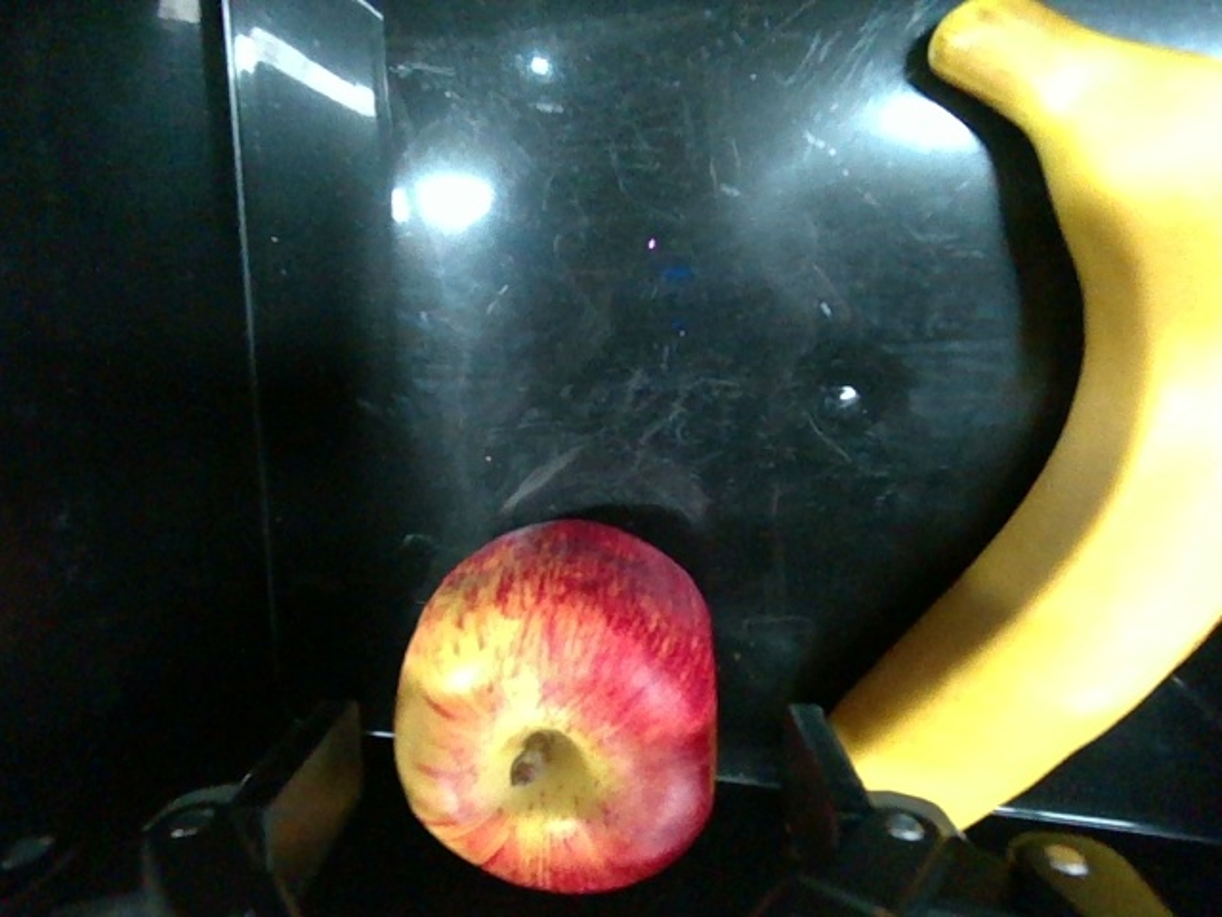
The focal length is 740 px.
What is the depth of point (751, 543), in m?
0.188
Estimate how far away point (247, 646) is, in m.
0.204
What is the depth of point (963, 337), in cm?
16.9
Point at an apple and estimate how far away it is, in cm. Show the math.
Position in the image: (558, 698)
Edge pixels: (396, 705), (715, 705)
Size in the image = 715 − 396 = 319 px
Actual size ≈ 6.1 cm
Distance from the camera = focal length × actual size / size in the image = 740 × 6.1 / 319 = 14.2 cm
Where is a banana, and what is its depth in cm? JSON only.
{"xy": [1093, 593], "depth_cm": 14.4}
